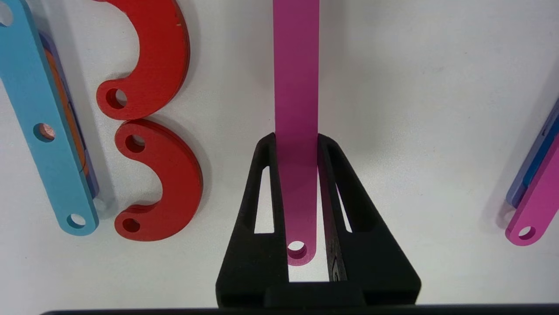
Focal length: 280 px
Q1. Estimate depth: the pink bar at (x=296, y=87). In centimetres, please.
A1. The depth is 11.1 cm.

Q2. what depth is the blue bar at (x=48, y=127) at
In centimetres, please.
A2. Approximately 13.4 cm.

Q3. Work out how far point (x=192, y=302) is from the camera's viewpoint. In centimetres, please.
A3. It's roughly 18.9 cm from the lens.

